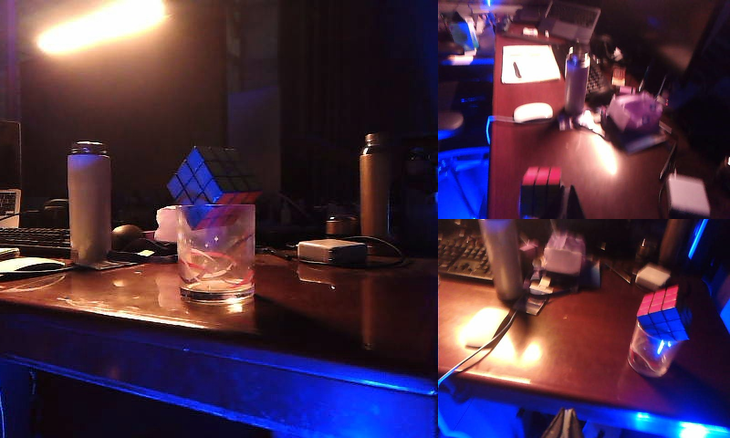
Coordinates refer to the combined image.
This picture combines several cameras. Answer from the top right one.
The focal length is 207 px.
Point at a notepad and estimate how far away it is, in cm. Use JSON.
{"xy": [529, 63], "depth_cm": 87.8}
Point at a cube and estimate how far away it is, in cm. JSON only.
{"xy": [540, 191], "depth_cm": 30.9}
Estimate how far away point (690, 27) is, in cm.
58.5
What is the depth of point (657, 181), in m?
0.505
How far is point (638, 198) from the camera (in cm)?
46.5
